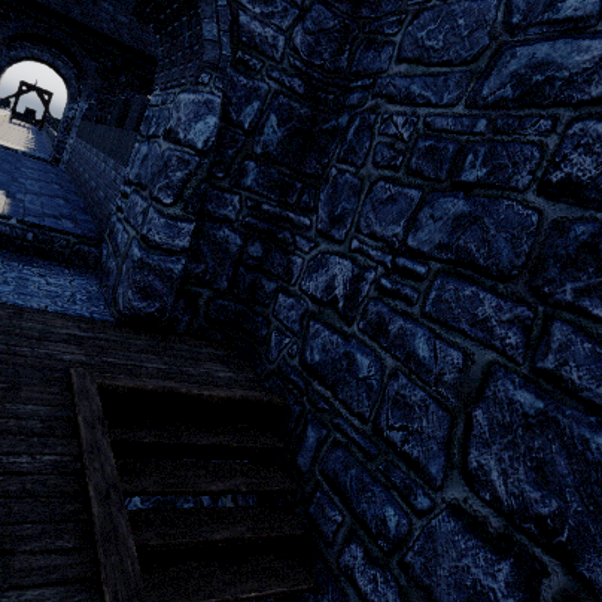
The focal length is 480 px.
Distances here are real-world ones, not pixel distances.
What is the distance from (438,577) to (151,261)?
385 centimetres

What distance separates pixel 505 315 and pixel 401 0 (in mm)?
3732

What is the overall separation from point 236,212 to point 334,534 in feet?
11.6

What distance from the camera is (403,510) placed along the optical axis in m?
3.71

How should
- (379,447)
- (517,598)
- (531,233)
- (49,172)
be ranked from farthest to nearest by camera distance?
(49,172) → (379,447) → (531,233) → (517,598)

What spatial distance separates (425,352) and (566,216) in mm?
1409

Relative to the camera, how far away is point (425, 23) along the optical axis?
4.50 meters

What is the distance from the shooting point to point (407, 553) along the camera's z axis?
11.9 feet

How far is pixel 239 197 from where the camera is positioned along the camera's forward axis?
567cm

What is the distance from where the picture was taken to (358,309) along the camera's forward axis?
4.53 meters

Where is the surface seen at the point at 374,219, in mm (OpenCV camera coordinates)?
(712, -808, 4572)

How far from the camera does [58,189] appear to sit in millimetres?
10322

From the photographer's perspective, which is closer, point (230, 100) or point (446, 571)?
point (446, 571)

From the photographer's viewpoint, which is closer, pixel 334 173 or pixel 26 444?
pixel 26 444

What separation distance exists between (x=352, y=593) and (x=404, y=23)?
530 centimetres

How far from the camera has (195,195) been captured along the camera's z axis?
515 centimetres

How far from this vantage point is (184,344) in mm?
5483

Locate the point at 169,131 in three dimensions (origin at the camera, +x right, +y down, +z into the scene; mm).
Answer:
(-1522, -1965, 5296)

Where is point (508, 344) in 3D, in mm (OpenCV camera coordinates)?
(1381, 273, 3238)

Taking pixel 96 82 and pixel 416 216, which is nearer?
pixel 416 216

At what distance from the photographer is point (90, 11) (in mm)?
13342

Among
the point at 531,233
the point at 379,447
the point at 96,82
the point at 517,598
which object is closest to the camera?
the point at 517,598

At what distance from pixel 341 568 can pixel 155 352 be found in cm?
261
